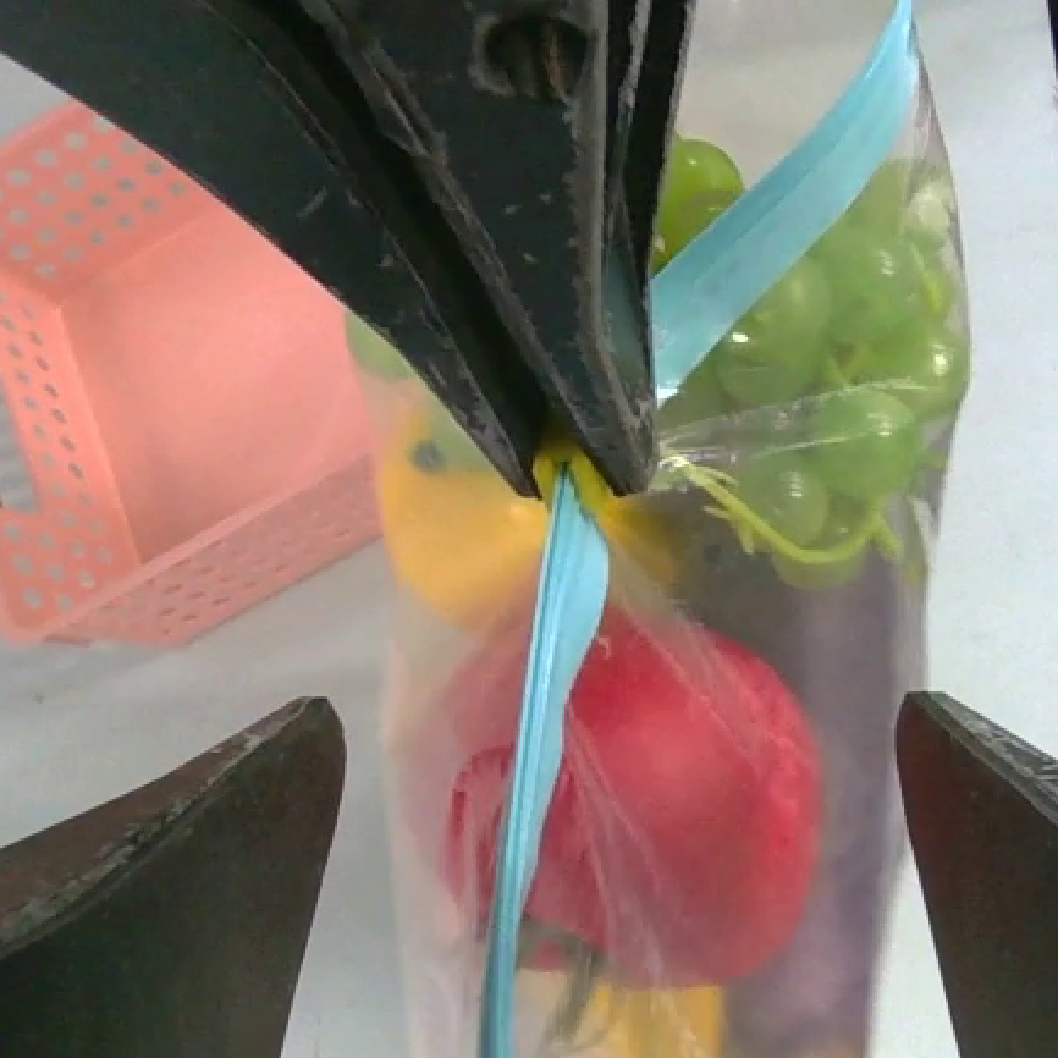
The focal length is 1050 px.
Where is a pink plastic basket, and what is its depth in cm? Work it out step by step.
Pixel: (155, 463)
Edges: (63, 111), (208, 626)
Apparent size = √((208 - 63)² + (626 - 111)²) = 535 px
Physical size ≈ 22.8 cm
Distance = focal length · physical size / apparent size = 1050 · 22.8 / 535 = 44.7 cm
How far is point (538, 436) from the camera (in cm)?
13.8
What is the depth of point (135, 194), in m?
0.482
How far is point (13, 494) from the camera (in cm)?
42.2
